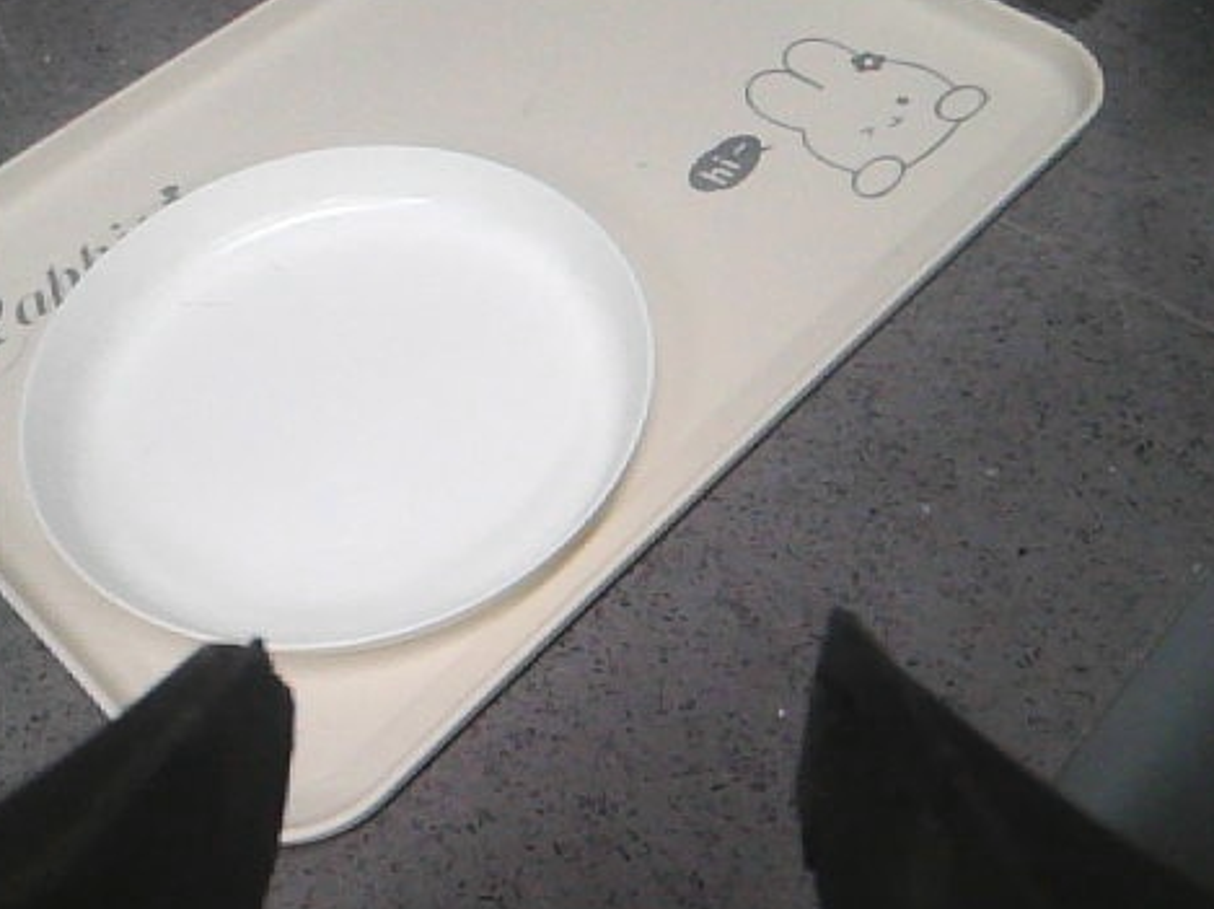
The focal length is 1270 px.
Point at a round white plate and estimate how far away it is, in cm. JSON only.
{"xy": [345, 392], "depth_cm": 38.4}
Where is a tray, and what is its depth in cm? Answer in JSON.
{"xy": [783, 112], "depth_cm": 44.6}
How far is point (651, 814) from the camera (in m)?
0.309
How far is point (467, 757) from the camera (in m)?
0.320
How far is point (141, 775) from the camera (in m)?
0.089
